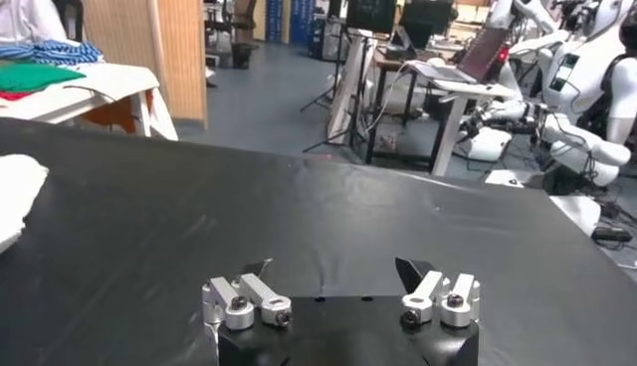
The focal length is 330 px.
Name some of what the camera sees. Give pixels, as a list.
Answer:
- T-shirt (15, 195)

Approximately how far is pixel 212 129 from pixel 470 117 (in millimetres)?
2036

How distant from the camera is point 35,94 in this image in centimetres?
84.0

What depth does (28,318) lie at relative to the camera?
32.5cm

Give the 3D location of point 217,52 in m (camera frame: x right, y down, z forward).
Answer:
(-1.613, -2.135, 5.118)

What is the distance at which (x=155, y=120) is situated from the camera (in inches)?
51.02

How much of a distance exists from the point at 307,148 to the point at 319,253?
2280mm

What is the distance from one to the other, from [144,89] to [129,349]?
1.097 meters

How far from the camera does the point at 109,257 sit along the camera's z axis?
403 millimetres

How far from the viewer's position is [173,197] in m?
0.522

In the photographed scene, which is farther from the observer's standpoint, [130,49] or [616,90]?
[130,49]

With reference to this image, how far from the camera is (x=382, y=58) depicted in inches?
86.28

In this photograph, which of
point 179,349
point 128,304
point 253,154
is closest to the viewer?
point 179,349

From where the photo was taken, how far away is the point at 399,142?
296.2 centimetres

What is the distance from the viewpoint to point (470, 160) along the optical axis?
273.4 cm

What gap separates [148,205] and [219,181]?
121 mm

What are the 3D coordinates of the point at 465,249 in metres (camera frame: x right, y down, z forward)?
(0.214, 0.090, 0.482)

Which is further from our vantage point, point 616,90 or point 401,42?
point 401,42
